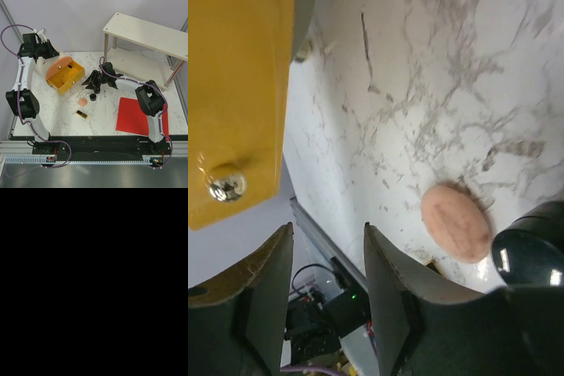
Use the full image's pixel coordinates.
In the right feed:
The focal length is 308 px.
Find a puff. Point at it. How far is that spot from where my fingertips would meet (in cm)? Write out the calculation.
Where the fingertips would meet: at (328, 231), depth ≈ 14.9 cm
Puff: at (455, 221), depth ≈ 20.8 cm
Ahead = object depth - fingertip depth = 20.8 - 14.9 = 5.9 cm
Right of the fingertips ≈ 8.6 cm
Down from the fingertips ≈ 0.2 cm
Total distance = √(ahead² + right² + down²) = √(5.9² + 8.6² + 0.2²) = 10.4 cm
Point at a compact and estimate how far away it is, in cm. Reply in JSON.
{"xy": [523, 252], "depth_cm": 14.1}
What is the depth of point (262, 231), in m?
0.75
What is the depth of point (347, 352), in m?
0.74
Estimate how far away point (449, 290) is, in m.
0.07
